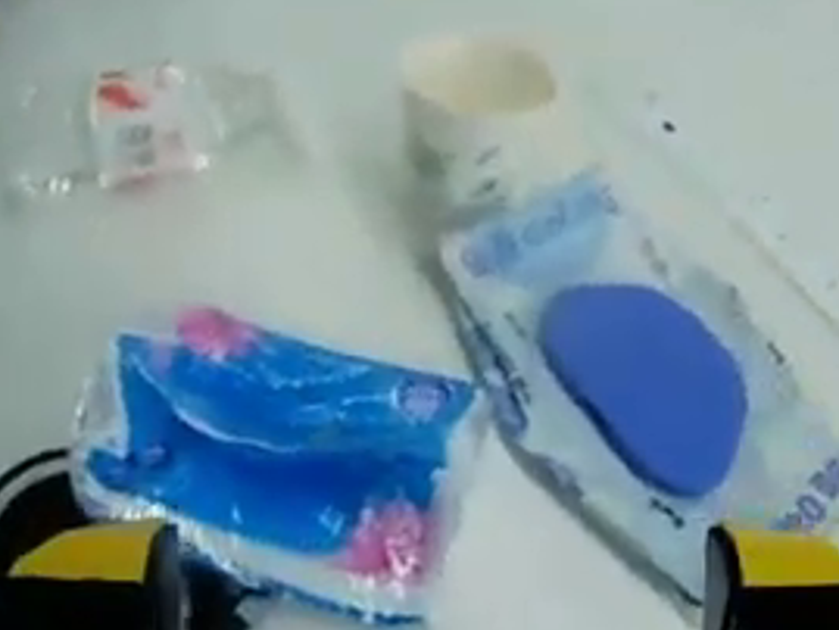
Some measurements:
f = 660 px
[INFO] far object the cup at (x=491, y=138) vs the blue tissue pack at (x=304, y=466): cup
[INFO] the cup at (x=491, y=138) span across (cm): 7.2
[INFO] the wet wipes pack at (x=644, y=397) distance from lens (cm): 26.0
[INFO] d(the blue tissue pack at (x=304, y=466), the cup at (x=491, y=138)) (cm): 15.5
